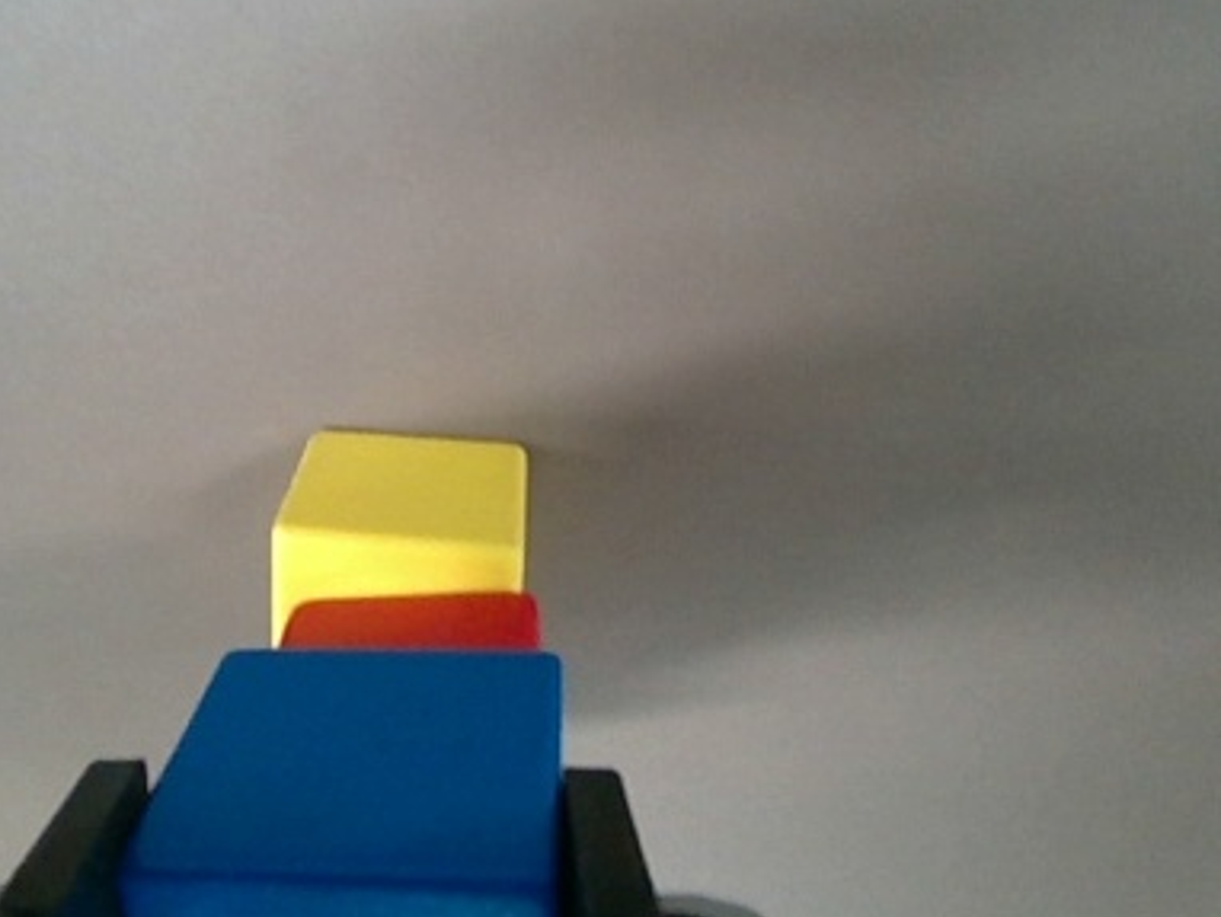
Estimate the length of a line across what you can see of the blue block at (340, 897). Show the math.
True size ≈ 4.8 cm
Endpoints: (123, 897), (557, 897)
Size in pixels = 557 − 123 = 434 px
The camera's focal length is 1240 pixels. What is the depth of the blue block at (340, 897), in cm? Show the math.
Distance from the camera = focal length × true size ÷ size in pixels = 1240 × 4.8 ÷ 434 = 13.7 cm
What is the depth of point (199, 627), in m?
0.31
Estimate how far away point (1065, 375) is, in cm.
26.6
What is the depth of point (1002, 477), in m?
0.28
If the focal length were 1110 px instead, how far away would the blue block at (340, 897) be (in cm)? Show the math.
Distance from the camera = focal length × true size ÷ size in pixels = 1110 × 4.8 ÷ 434 = 12.3 cm
